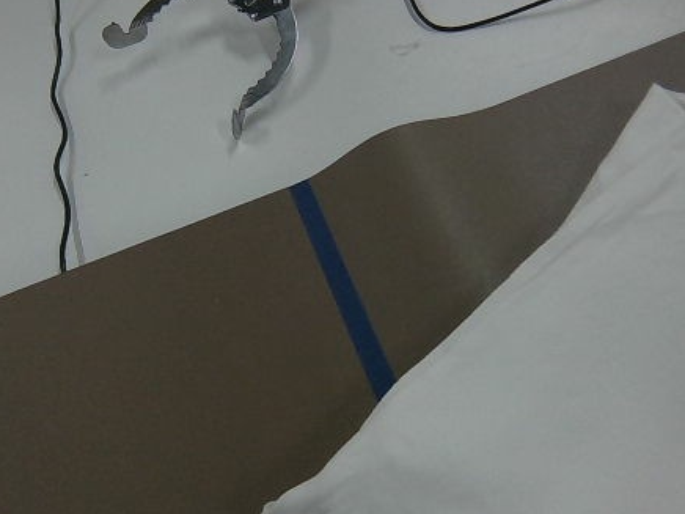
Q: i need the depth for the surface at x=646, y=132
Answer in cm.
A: Approximately 33.4 cm.
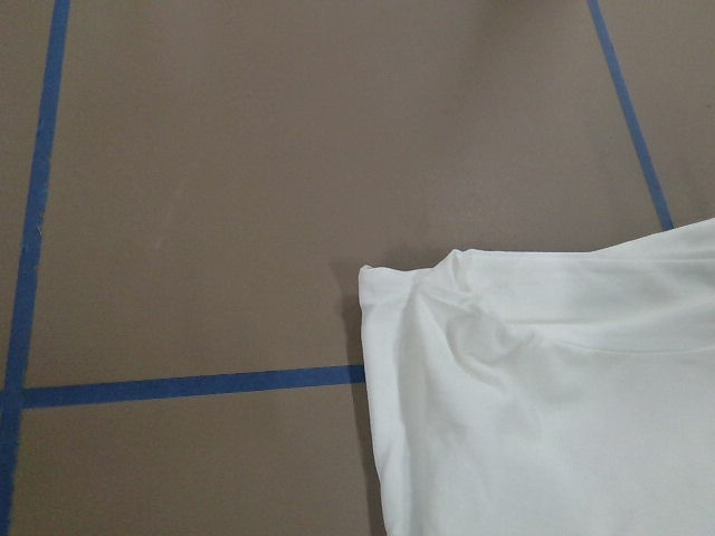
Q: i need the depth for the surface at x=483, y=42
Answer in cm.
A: Approximately 38.8 cm.
